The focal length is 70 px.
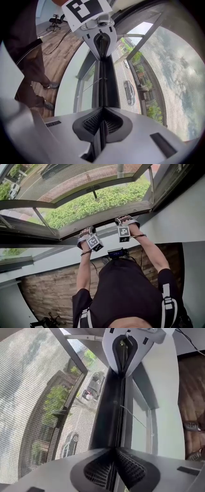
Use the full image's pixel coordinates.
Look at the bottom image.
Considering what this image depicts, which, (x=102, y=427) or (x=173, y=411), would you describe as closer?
(x=102, y=427)

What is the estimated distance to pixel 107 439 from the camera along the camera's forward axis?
0.374 feet

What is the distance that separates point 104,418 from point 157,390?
2.322ft

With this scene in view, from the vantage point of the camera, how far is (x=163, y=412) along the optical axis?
0.710m

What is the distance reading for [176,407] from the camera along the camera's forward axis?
606mm

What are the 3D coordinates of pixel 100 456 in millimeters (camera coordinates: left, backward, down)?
(3, -79, 57)

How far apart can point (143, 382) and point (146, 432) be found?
575 millimetres

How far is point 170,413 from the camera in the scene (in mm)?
637

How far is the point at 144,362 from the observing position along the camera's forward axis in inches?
15.27

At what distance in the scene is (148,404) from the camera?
2.539 feet

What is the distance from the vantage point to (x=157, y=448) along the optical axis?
0.599 meters

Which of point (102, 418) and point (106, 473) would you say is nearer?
point (106, 473)

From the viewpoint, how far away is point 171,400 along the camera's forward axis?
59.5 cm

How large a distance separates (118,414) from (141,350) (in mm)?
133

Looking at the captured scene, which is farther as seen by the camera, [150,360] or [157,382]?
[157,382]

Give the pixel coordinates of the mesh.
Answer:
[9, 411]

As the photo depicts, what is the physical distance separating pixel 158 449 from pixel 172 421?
37.1cm

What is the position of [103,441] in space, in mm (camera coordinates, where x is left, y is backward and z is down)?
(-1, -112, 53)
